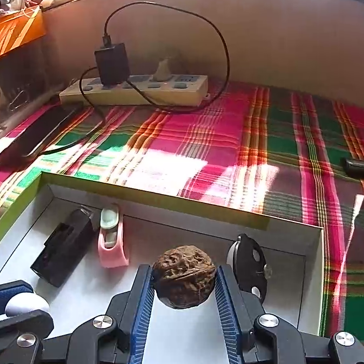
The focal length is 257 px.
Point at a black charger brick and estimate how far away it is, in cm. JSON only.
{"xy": [112, 62], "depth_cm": 35.3}
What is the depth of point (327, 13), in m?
0.266
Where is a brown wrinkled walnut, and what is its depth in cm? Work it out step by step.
Location: (184, 277)
Opposite edges: (184, 245), (184, 309)
Span in pixels = 309 - 245 = 64 px
True span ~ 2.9 cm
Distance = focal length * true span / span in pixels = 257 * 2.9 / 64 = 11.6 cm
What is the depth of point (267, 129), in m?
0.302
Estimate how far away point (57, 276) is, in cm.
16.8
